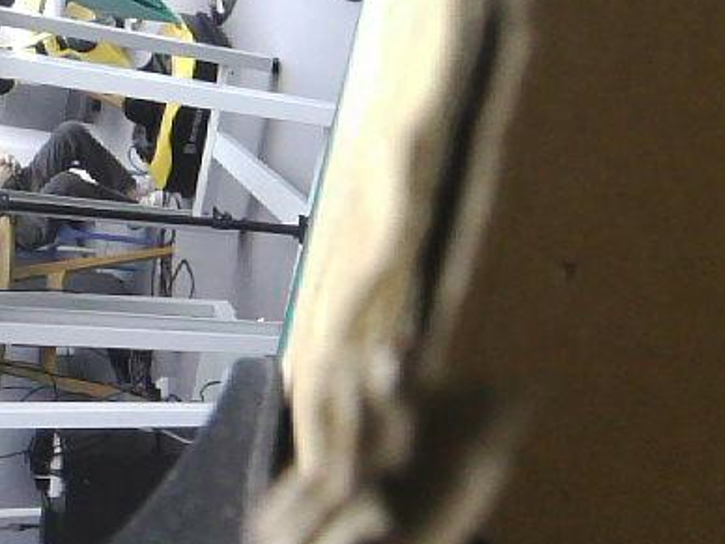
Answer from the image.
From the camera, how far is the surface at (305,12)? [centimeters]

261

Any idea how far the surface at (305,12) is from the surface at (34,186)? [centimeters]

142

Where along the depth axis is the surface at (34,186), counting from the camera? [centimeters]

342

